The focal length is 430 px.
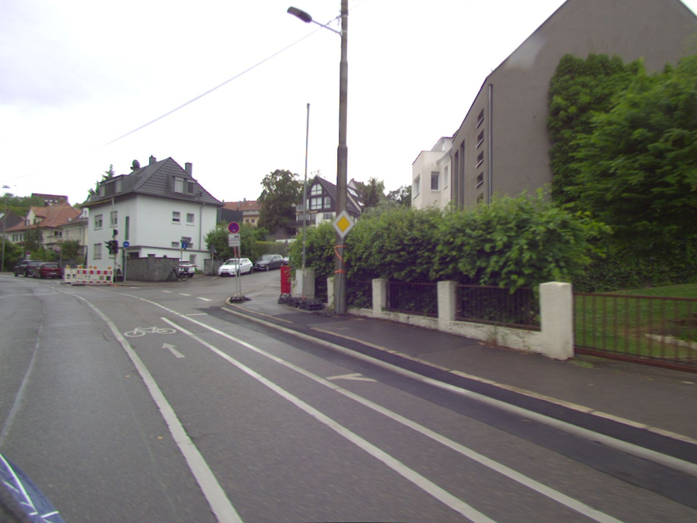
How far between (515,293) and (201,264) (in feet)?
122

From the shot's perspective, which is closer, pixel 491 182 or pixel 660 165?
pixel 660 165

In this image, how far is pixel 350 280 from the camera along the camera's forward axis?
484 inches

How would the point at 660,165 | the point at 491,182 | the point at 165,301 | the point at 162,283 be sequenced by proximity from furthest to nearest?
1. the point at 162,283
2. the point at 165,301
3. the point at 491,182
4. the point at 660,165

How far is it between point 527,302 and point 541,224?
1.45m

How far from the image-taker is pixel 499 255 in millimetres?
7704

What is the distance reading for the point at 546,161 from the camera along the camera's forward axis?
16139mm

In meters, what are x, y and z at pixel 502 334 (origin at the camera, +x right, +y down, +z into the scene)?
(2.75, 1.27, 7.67)

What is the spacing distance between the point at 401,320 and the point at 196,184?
38.7 meters

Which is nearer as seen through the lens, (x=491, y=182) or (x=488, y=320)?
(x=488, y=320)

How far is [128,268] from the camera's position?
34703mm

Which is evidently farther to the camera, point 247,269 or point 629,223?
point 247,269

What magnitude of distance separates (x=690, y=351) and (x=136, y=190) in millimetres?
41328

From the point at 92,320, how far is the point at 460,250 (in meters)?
9.89

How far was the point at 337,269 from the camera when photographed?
13015mm

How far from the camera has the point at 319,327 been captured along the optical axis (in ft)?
32.9

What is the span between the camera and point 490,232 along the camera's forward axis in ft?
26.5

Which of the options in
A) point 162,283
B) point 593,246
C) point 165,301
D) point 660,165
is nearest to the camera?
point 593,246

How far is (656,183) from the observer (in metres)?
8.93

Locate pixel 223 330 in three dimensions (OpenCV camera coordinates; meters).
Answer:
(-2.88, 1.54, 10.13)

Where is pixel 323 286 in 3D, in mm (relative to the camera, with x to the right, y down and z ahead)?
(-815, 785, 13977)

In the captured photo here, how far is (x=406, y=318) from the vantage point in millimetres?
10025

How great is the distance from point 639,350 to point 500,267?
3105 mm
